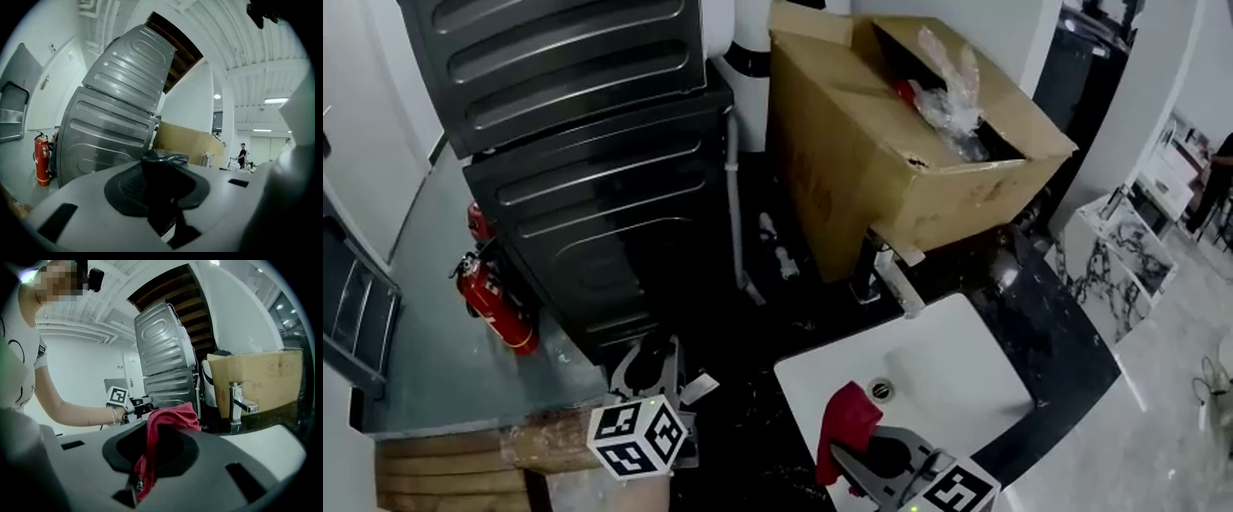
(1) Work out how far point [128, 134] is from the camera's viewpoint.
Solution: I'd say 39.5 centimeters.
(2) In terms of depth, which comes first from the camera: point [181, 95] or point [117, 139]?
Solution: Should be point [117, 139].
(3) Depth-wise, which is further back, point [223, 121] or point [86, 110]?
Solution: Probably point [223, 121].
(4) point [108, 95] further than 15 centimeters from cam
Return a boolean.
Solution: true
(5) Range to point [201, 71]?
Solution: Depth: 121.5 centimeters.
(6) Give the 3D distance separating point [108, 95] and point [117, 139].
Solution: They're about 23.6 centimeters apart.
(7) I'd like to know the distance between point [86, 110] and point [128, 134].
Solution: roughly 24.7 centimeters
